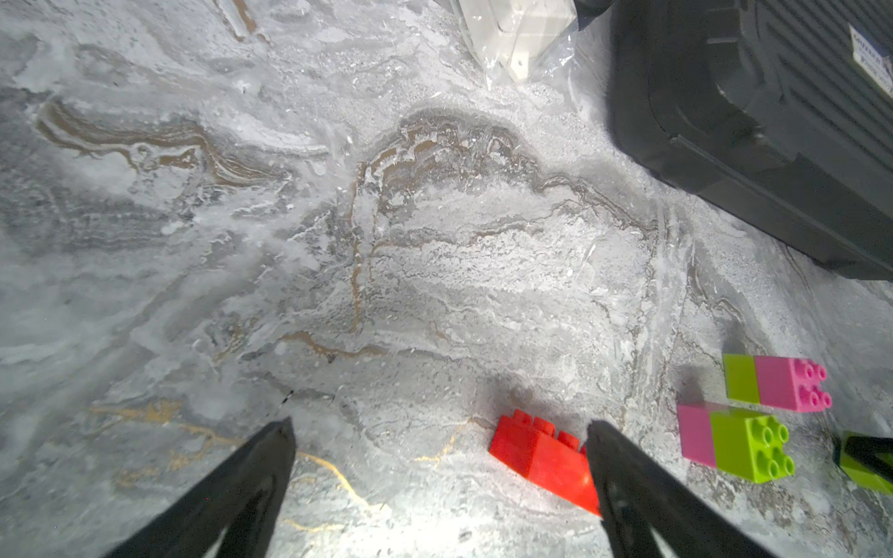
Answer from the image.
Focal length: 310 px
Q1. If someone blew on the magenta brick at (789,378) from the side facing away from the middle of the photo, which way would it drift in the image, left or right?
A1. Left

Q2. Should a rope on the lime brick at (749,433) be pulled leftwards to centre it in the frame?
A2. Yes

